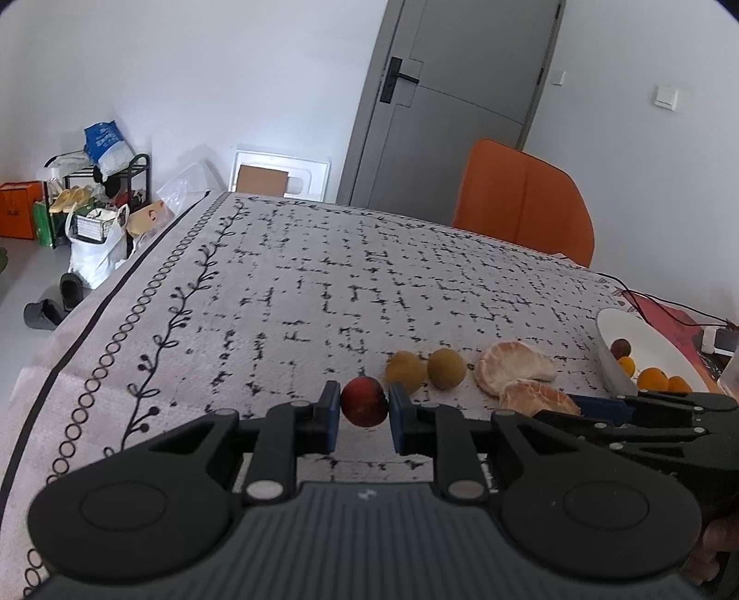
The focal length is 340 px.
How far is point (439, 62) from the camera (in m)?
1.262
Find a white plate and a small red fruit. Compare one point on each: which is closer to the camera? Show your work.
White plate: at (652, 349), depth ≈ 31.5 cm
Small red fruit: at (363, 396), depth ≈ 13.1 cm
Depths: 13.1 < 31.5
Closer: small red fruit
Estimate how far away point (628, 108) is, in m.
0.833
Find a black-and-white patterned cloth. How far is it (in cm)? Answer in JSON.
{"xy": [257, 301], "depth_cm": 24.6}
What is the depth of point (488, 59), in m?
1.259
